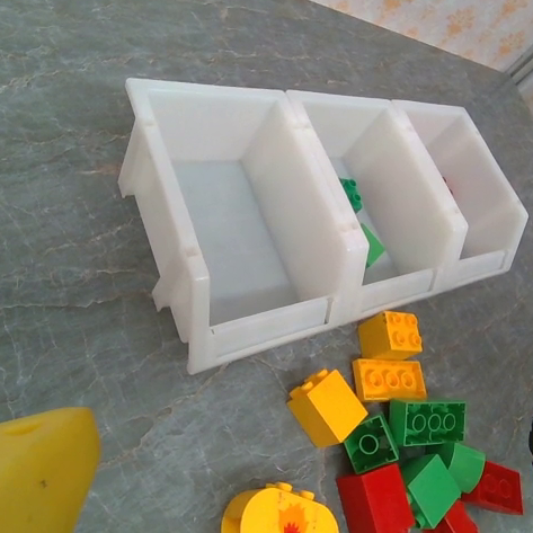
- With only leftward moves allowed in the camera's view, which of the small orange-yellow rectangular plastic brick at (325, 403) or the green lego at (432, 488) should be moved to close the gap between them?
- the green lego
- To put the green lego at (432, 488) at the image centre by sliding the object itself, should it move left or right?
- left
